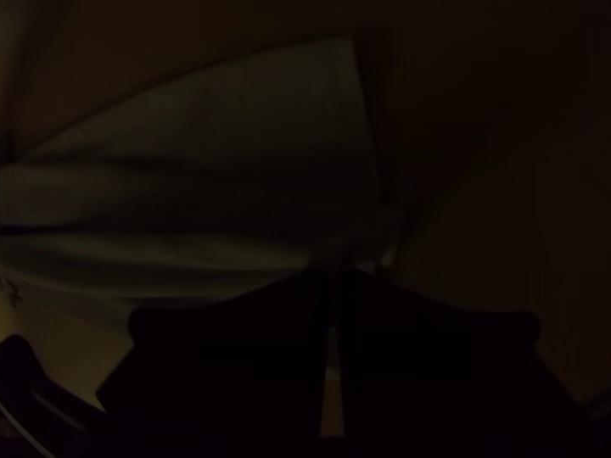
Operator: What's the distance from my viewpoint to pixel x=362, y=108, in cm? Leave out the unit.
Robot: 13.3
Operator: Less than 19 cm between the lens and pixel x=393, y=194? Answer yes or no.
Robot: yes
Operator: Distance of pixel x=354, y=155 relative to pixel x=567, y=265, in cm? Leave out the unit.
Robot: 16.8
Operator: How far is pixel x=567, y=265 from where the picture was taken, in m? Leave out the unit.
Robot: 0.139
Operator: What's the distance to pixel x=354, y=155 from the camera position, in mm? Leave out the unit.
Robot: 129
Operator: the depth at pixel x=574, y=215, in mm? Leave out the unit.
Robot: 133
